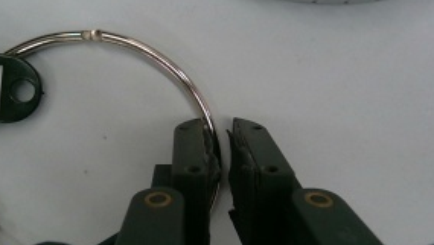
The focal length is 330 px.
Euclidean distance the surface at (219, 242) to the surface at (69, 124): 6 cm.
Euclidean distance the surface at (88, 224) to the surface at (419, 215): 11 cm.
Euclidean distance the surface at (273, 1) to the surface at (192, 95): 4 cm.
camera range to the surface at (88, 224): 11 cm.
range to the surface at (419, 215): 12 cm.
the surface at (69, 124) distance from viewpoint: 11 cm.
